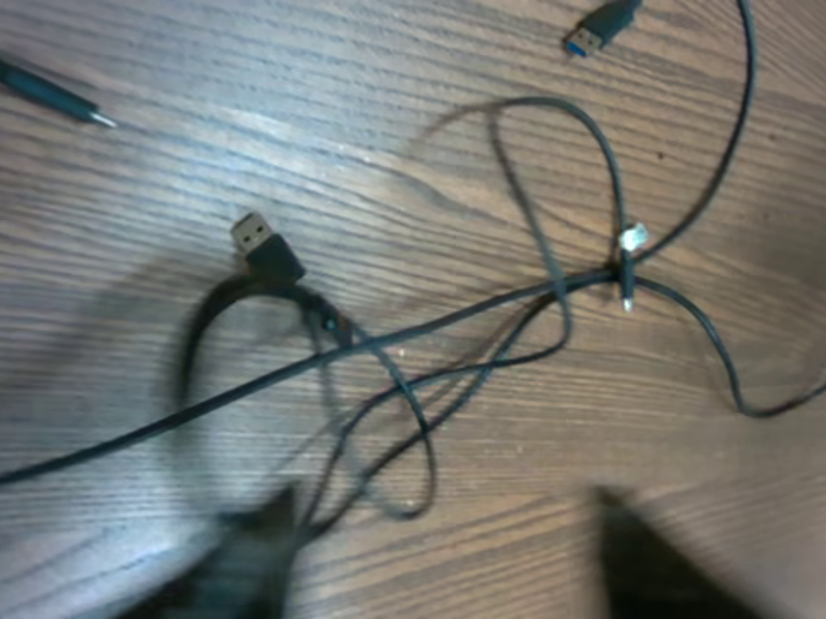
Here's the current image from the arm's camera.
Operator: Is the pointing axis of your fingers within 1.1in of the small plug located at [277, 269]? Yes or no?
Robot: no
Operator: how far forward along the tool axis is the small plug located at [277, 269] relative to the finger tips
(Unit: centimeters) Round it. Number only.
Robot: 14
